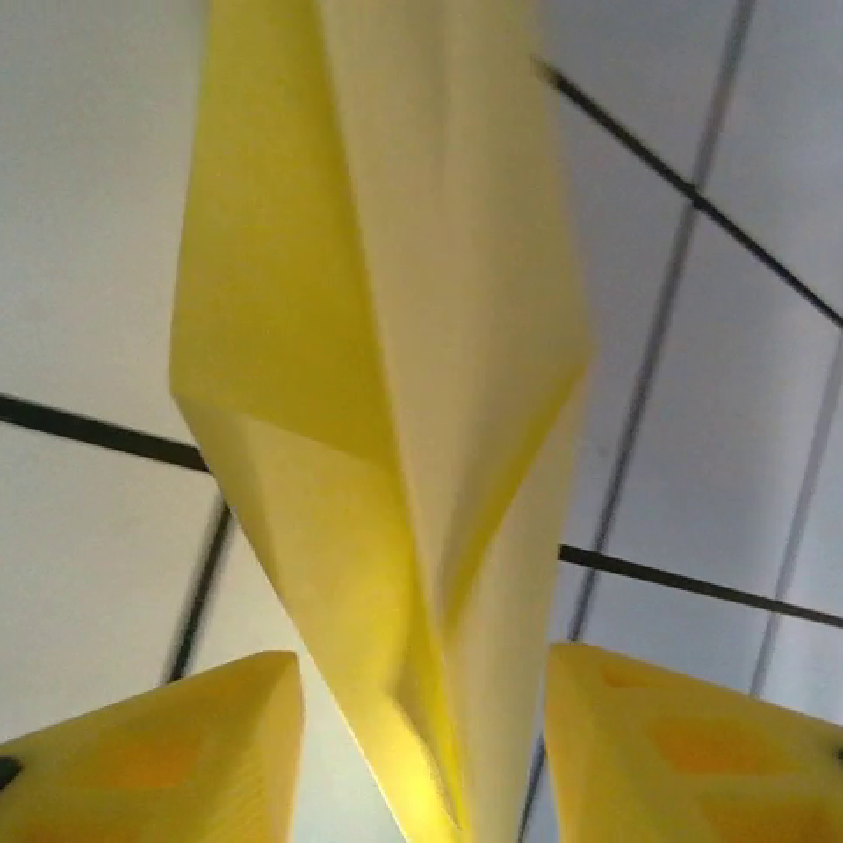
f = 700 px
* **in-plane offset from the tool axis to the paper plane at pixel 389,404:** 0.5 cm left and 1.9 cm up.
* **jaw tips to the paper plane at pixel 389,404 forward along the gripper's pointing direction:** 4.8 cm.
